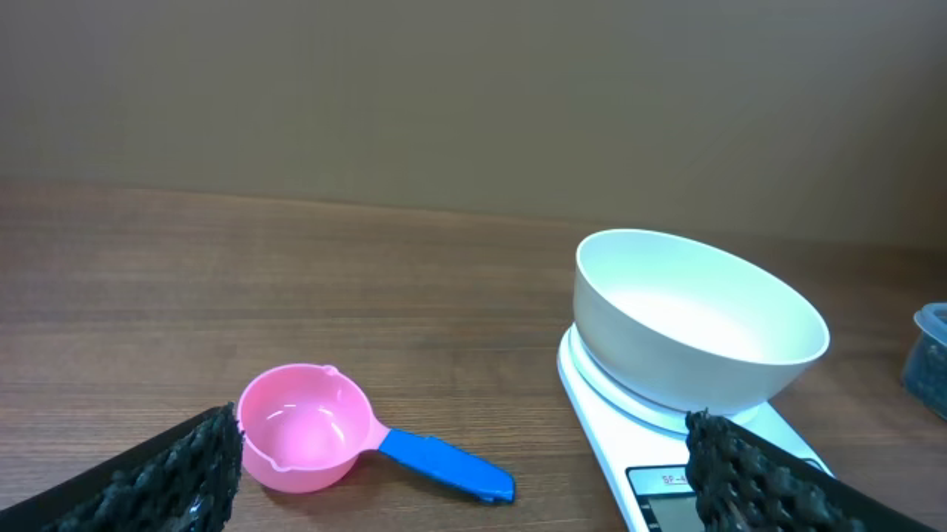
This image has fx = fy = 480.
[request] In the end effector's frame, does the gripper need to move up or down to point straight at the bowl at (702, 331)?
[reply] down
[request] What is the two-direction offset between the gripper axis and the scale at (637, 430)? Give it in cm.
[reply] 10.5 centimetres right, 16.0 centimetres down
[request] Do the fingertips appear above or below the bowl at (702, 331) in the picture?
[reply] below
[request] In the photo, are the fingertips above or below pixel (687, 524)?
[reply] above
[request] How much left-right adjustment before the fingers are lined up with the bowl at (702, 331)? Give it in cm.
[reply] 18.3 centimetres right
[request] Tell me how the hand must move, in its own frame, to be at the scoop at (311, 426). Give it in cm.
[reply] 9.9 centimetres left, 14.2 centimetres down, 14.7 centimetres forward
